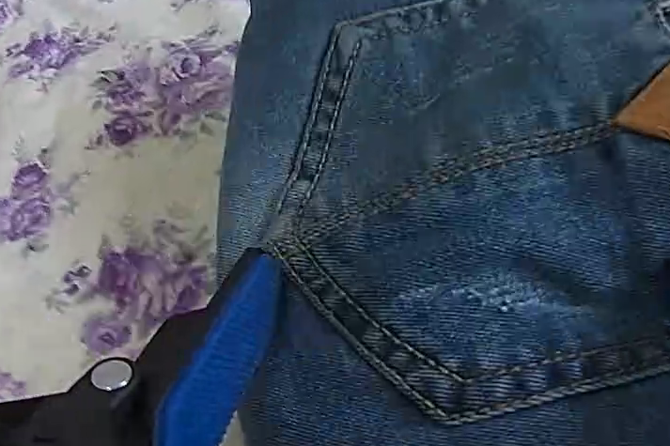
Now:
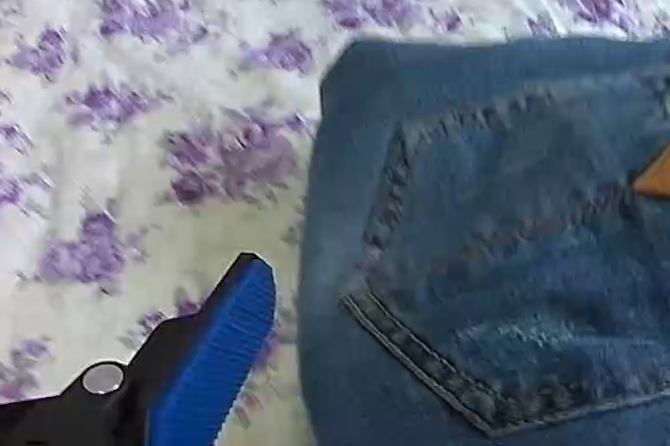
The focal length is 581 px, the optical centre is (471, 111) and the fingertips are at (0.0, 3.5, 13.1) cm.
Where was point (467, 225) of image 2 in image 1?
[413, 151]
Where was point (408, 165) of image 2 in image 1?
[344, 76]
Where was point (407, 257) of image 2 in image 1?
[341, 192]
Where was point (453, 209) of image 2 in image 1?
[396, 131]
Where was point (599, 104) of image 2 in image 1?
[574, 3]
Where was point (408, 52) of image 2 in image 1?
out of view
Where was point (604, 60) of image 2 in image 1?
out of view
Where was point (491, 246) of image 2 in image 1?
[441, 180]
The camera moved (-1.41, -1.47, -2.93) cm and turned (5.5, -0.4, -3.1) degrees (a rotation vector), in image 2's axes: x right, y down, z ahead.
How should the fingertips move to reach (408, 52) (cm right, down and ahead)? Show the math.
In image 1: out of view, so can't triangulate
Depth: about 19.8 cm
Right of the camera = (x - centre x) * depth / focal length = (408 - 471) * 19.8 / 581 = -2.1 cm
Down from the camera = (y - centre y) * depth / focal length = (52 - 111) * 19.8 / 581 = -2.0 cm
Offset = (right, down, depth) - fingertips = (-2.1, -2.0, 19.8) - (0.0, 3.5, 13.1) = (-2.1, -5.5, 6.7) cm
Between the fingers? no
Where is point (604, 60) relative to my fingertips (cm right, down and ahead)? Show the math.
In image 1: out of view, so can't triangulate
Depth: about 20.3 cm
Right of the camera: about 4.8 cm
Down from the camera: about -1.8 cm
Offset = (right, down, depth) - fingertips = (4.8, -1.8, 20.3) - (0.0, 3.5, 13.1) = (4.8, -5.3, 7.2) cm
Between the fingers? no
